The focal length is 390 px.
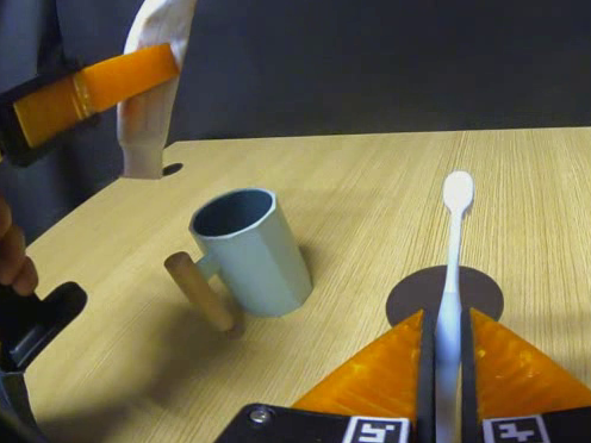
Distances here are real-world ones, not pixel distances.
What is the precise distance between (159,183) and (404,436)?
70.8 cm

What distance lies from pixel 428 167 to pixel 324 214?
158mm

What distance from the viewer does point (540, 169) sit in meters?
0.383

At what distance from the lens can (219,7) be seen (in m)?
0.568

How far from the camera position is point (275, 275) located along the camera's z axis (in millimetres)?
306

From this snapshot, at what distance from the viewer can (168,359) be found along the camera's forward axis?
1.063ft

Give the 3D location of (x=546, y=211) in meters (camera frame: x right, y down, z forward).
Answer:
(0.247, -0.003, 0.322)

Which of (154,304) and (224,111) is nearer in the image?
(154,304)

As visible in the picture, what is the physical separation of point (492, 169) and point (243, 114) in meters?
0.489

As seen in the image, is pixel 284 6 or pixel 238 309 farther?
pixel 284 6

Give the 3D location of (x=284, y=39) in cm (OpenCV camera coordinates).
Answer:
(-3.7, -32.1, 55.6)

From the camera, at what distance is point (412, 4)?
412 mm

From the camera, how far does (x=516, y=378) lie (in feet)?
0.305

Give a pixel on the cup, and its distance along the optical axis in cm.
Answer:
(250,251), 28.5 cm

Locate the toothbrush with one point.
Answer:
(453, 237)

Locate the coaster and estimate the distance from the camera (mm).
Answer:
(414, 295), 298 mm

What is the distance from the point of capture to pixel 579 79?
36.9cm

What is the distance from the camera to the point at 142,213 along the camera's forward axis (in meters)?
0.618

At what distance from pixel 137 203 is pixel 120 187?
0.451 ft

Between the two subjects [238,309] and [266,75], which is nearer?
[238,309]
